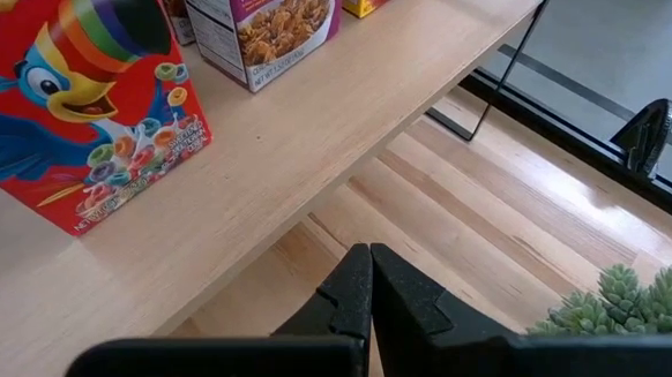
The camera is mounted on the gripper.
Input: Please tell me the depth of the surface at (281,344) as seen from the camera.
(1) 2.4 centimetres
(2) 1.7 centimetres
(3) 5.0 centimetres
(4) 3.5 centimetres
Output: 4
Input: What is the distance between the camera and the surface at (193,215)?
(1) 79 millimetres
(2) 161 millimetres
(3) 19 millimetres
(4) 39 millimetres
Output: 2
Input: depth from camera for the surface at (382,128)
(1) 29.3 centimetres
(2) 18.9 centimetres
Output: 2
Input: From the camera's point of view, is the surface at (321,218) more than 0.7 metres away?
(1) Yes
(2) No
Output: 2
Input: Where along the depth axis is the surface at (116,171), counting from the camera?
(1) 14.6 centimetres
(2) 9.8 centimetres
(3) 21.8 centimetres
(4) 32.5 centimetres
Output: 1
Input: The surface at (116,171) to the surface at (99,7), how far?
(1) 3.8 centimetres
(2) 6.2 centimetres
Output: 2
